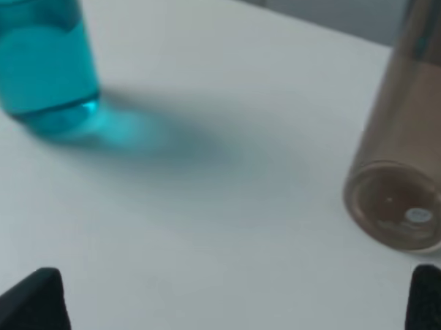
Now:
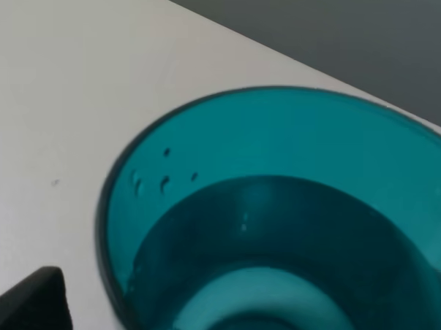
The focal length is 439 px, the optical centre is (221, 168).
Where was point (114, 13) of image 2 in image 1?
out of view
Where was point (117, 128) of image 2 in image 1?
out of view
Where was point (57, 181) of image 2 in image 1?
out of view
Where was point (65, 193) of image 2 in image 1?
out of view
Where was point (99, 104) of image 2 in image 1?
out of view
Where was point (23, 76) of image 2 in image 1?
out of view
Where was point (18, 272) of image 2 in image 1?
out of view
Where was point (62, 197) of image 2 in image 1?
out of view
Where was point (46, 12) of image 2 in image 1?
out of view
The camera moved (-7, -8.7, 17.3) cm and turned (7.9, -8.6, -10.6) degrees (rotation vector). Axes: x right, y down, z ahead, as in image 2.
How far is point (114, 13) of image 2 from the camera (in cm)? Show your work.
Match in image 1: out of view, so can't triangulate
Depth ≈ 30.4 cm
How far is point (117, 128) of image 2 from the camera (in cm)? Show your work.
Match in image 1: out of view, so can't triangulate
Depth ≈ 22.4 cm
